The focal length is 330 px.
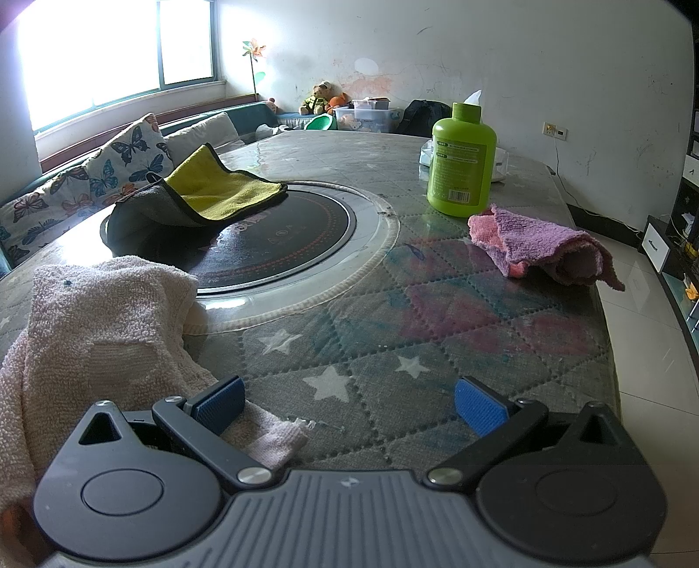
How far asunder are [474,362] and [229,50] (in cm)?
357.6

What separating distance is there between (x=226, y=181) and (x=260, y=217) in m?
0.148

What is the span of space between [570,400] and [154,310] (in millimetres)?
231

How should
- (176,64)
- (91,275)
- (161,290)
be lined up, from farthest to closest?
(176,64) > (161,290) > (91,275)

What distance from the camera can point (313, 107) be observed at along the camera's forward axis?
234.2 cm

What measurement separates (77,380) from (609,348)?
12.15 inches

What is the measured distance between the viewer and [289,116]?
7.875 ft

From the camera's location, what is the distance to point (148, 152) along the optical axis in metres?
1.514

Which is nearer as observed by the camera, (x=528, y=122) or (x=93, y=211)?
(x=93, y=211)

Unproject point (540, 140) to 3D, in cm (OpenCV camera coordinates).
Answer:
(136.2, -116.8, 183.6)

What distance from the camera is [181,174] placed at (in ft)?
1.334

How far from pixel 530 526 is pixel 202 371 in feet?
0.541

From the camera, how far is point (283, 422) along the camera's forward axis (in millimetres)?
141

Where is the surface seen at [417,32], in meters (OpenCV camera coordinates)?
(0.487, -1.987, 1.734)

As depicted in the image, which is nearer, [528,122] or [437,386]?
[437,386]

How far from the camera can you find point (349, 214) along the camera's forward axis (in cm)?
34.3

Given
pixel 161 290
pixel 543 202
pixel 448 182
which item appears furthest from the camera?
pixel 543 202

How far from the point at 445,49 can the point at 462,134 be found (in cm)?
228.1

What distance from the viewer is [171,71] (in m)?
2.148

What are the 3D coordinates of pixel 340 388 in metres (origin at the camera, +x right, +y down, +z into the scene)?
(-0.005, 0.044, 0.163)

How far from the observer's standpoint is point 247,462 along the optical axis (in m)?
0.061

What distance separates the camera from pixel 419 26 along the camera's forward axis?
1700 millimetres

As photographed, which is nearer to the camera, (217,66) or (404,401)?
(404,401)
